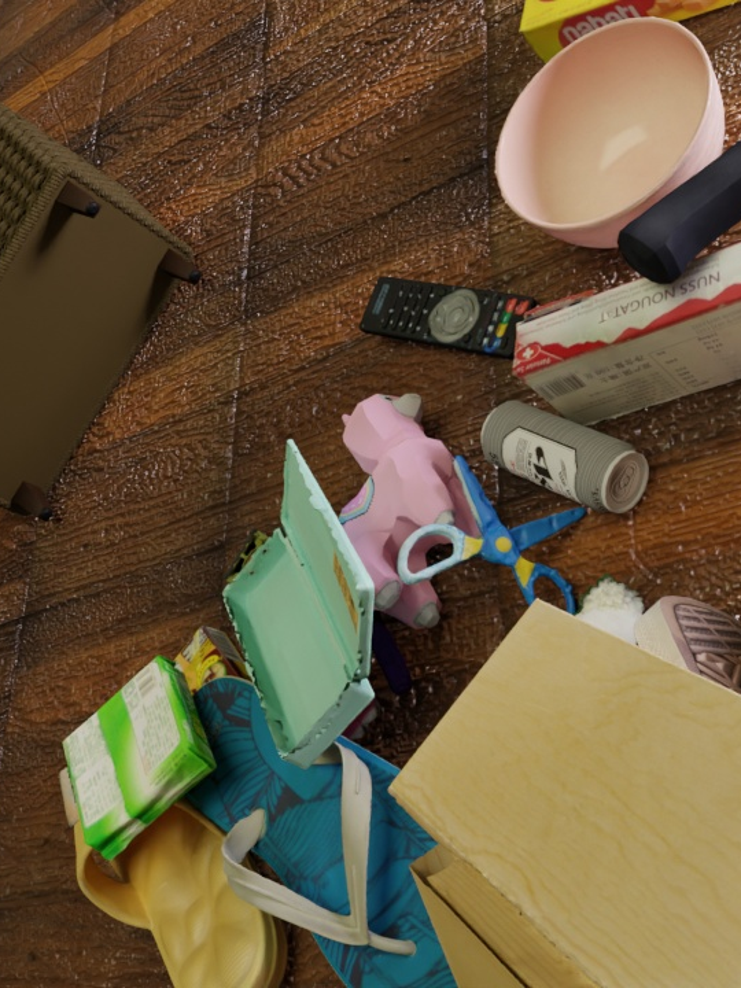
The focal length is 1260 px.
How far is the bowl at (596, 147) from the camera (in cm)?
80.1
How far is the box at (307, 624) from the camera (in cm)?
78.9
